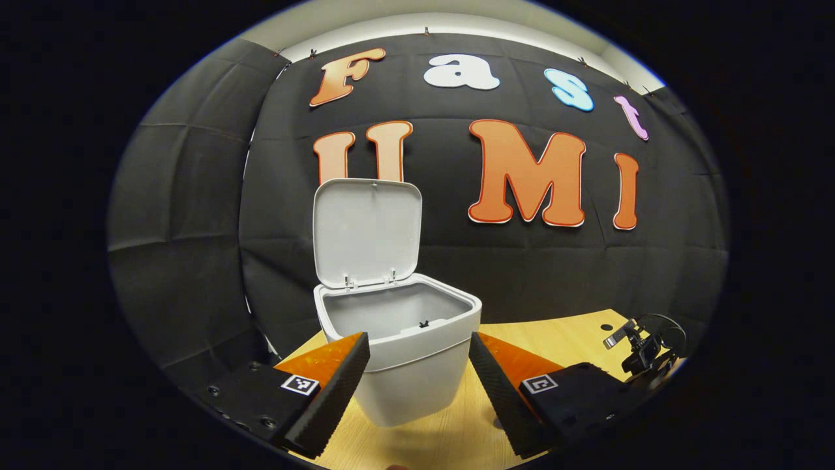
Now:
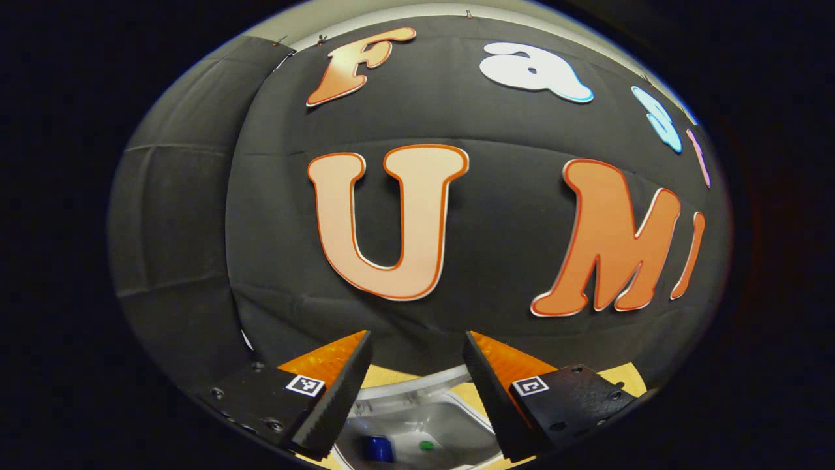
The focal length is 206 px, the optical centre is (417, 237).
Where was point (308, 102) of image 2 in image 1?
[311, 103]
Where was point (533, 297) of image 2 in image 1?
[468, 206]
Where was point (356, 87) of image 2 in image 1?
[346, 93]
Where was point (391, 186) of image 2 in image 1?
[370, 147]
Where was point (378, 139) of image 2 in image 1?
[361, 123]
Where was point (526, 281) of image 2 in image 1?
[464, 199]
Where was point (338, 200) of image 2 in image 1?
[336, 162]
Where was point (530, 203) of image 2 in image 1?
[452, 147]
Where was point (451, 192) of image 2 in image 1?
[404, 145]
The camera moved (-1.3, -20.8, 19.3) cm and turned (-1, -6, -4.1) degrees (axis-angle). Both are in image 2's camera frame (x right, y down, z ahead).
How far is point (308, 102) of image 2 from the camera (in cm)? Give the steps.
Same point in image 1: (311, 103)
Lens distortion: too large to triangulate
Depth ~ 38.1 cm
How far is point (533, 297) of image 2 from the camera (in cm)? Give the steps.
Same point in image 1: (468, 206)
Lens distortion: too large to triangulate
Depth ~ 31.4 cm
